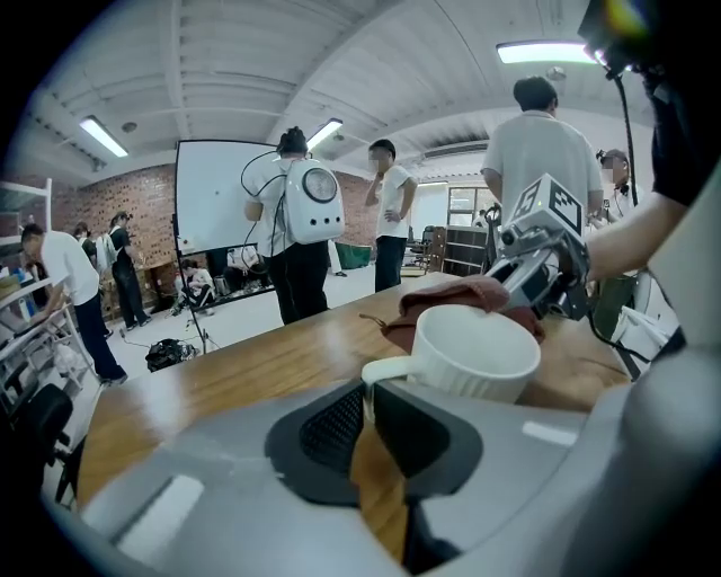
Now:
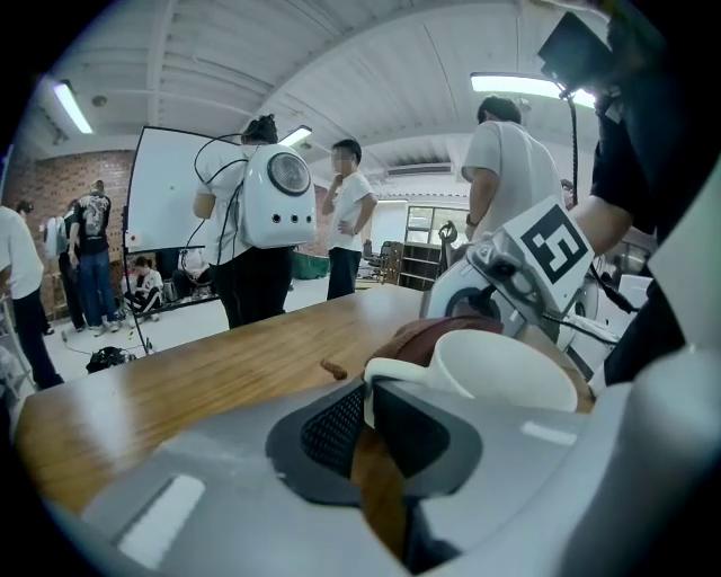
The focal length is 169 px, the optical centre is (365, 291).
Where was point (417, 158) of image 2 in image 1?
[453, 137]
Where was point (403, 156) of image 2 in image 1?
[439, 136]
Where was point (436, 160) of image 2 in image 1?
[474, 138]
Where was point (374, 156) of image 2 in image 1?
[409, 139]
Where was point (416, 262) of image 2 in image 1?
[460, 246]
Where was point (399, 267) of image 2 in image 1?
[443, 253]
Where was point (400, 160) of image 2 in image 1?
[436, 141]
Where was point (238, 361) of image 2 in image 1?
[314, 347]
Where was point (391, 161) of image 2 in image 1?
[427, 143]
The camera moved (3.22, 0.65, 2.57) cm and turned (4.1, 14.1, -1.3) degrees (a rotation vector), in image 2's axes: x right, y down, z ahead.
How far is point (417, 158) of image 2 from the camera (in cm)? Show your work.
In image 1: (453, 137)
Lens distortion: too large to triangulate
Depth by eye ≈ 256.2 cm
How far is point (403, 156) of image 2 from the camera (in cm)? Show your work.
In image 1: (439, 136)
Lens distortion: too large to triangulate
Depth by eye ≈ 255.8 cm
